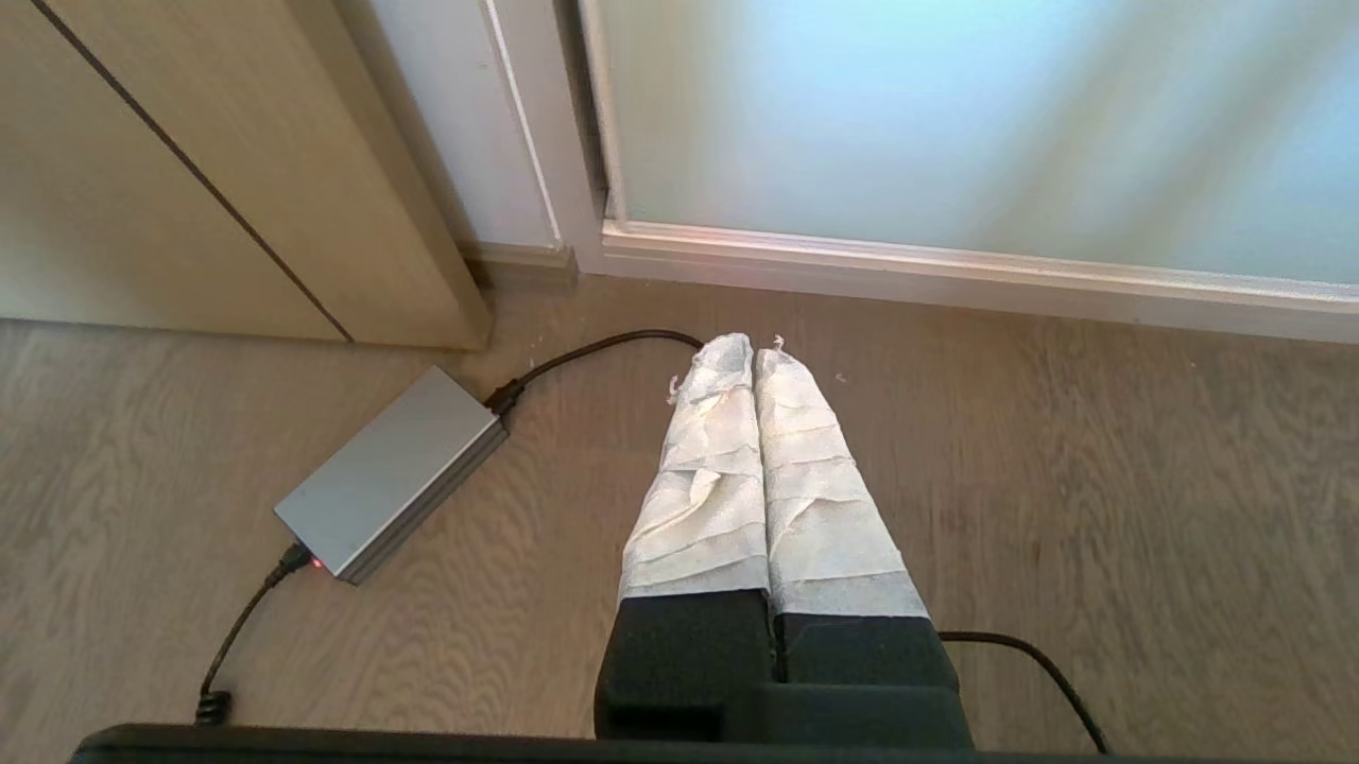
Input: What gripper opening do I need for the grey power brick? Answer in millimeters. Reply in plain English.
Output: 114mm
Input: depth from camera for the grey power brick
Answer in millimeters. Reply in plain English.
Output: Depth: 704mm.
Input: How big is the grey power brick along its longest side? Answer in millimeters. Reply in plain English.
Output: About 219mm.
